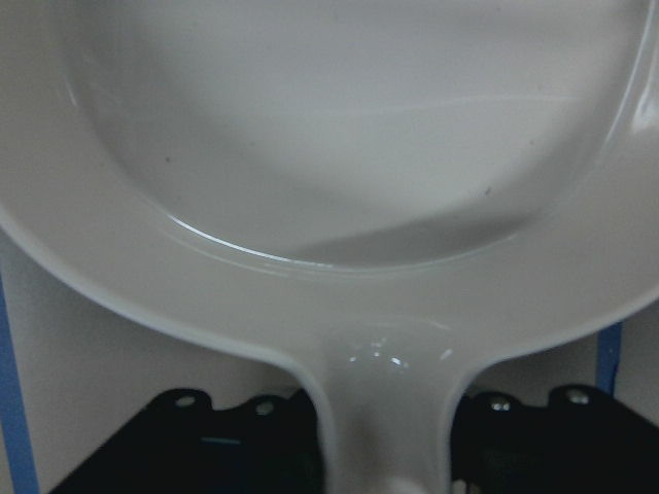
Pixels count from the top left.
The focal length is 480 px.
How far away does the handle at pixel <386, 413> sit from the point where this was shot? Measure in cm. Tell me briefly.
13.0 cm, roughly.
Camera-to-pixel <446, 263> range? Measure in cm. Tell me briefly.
That's 18.3 cm.
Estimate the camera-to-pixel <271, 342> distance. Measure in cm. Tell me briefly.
About 14.3 cm from the camera.
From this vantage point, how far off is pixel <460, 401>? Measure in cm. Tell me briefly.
Roughly 11.4 cm from the viewpoint.
